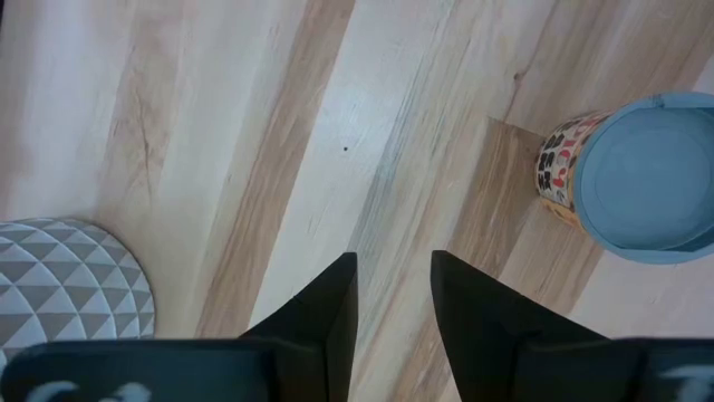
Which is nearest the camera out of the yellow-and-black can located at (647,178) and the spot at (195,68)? The yellow-and-black can located at (647,178)
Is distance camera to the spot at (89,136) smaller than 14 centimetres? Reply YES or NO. NO
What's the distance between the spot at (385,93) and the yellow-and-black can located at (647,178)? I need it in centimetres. 12.8 centimetres
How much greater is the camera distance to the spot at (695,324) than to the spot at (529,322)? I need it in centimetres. 12.8 centimetres
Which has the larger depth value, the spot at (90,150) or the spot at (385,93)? The spot at (90,150)
